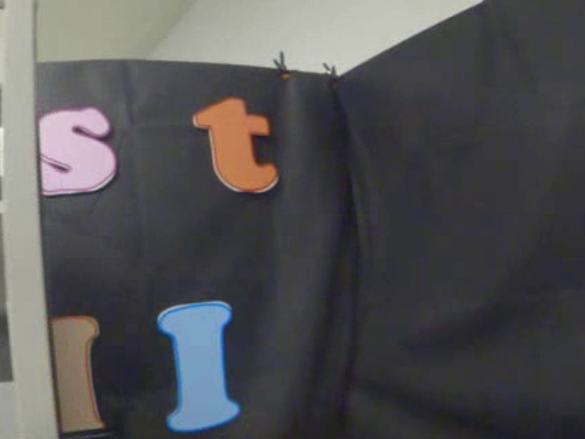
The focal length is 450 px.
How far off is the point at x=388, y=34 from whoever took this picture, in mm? 1122
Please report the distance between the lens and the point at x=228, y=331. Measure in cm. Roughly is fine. 88
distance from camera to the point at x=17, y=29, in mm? 190
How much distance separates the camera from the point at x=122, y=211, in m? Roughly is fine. 0.87
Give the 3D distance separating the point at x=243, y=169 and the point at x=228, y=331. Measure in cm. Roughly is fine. 41
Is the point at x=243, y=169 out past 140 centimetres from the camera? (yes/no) no
